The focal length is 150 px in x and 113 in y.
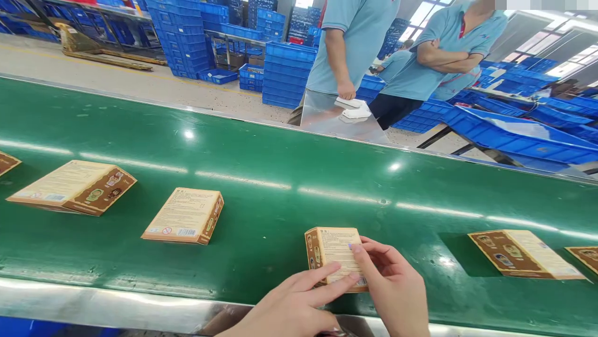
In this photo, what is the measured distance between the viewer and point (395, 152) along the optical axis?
676mm

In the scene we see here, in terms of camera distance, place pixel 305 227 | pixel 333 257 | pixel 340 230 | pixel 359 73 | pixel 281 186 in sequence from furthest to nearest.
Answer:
pixel 359 73, pixel 281 186, pixel 305 227, pixel 340 230, pixel 333 257

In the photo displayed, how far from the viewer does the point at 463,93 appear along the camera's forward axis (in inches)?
196.18

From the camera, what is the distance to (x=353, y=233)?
10.33 inches

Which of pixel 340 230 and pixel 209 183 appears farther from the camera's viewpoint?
pixel 209 183

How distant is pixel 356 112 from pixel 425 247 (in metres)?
0.780

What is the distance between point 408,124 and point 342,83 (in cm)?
252.3

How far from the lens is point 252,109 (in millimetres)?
1989

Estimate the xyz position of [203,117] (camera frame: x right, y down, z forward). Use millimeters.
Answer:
(-353, -248, 519)

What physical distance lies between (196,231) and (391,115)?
1.761 metres

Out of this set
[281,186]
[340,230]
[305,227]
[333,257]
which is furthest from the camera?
[281,186]

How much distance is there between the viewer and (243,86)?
2.365 metres

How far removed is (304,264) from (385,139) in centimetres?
72.4

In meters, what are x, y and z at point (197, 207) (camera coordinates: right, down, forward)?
(-0.164, 0.083, 0.221)

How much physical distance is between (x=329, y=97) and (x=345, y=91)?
17.2 centimetres

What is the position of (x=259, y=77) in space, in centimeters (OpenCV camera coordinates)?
(-63.3, -186.4, 231.7)

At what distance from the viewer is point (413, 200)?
0.474 meters

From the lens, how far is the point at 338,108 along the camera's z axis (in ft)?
3.346

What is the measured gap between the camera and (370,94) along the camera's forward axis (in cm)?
204.2

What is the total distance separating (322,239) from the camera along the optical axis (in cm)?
24.2

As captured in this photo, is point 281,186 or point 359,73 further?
point 359,73

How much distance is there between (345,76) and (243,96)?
1918mm
